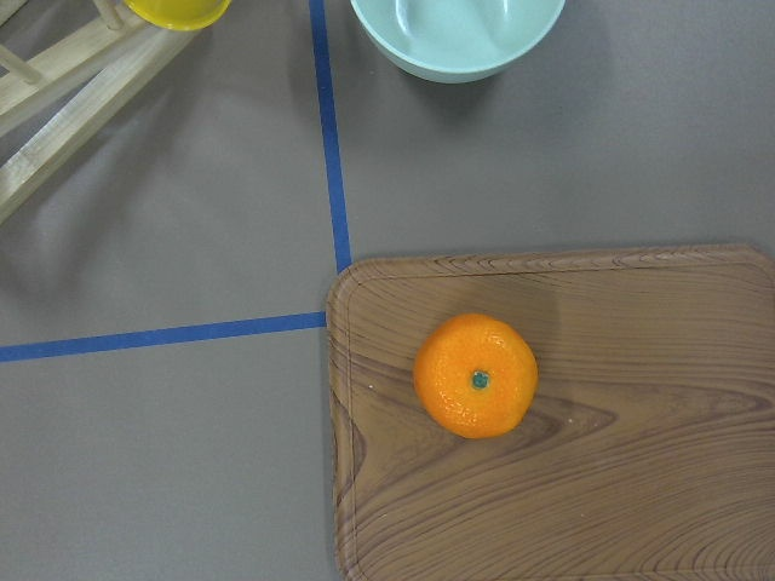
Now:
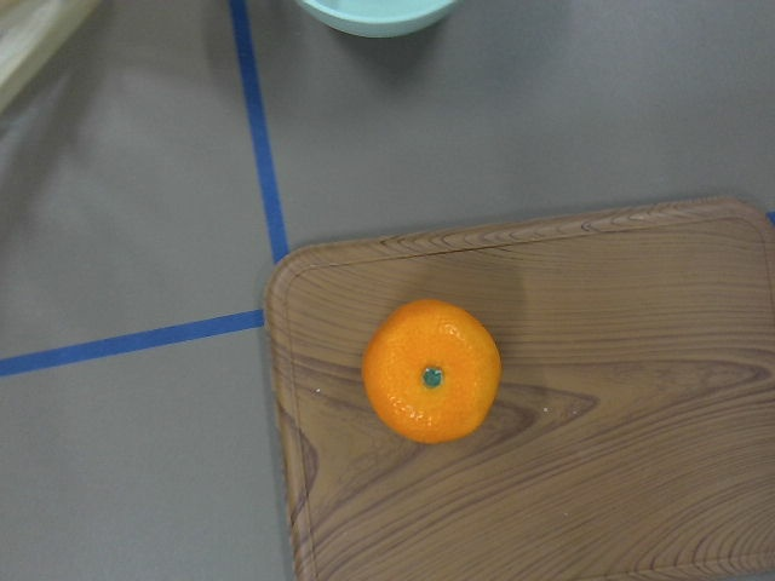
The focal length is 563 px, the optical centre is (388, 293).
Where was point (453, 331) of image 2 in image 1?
[500, 341]
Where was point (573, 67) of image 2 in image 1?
[613, 120]
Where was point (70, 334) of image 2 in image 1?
[153, 321]
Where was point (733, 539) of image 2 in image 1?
[730, 549]
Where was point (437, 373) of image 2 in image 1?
[484, 376]
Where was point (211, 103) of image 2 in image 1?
[293, 127]
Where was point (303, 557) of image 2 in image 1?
[345, 534]
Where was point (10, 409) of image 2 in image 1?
[93, 383]
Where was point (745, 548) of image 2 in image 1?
[740, 559]
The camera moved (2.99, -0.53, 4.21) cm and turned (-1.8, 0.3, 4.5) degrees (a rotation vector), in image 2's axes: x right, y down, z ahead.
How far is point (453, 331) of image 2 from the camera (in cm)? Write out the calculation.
Same point in image 1: (500, 341)
Lens distortion: small
Corrected for the turn = (500, 341) rotated by (1.8, -0.3, -4.5) degrees = (499, 314)
Disparity in x = 499 - 453 = 46 px
Pixels from centre = 499 - 388 = 111 px
Depth = (focal length * move right - pixels from centre * move ahead) / disparity = (563 * 2.99 - 111 * 4.21) / 46 = (1683.37 - 467.31) / 46 = 1216.06 / 46 = 26.4 cm
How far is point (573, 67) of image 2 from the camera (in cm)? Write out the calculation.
Same point in image 1: (613, 120)
Lens distortion: small
Corrected for the turn = (613, 120) rotated by (1.8, -0.3, -4.5) degrees = (597, 84)
Disparity in x = 597 - 573 = 24 px
Pixels from centre = 597 - 388 = 209 px
Depth = (focal length * move right - pixels from centre * move ahead) / disparity = (563 * 2.99 - 209 * 4.21) / 24 = (1683.37 - 879.89) / 24 = 803.48 / 24 = 33.5 cm
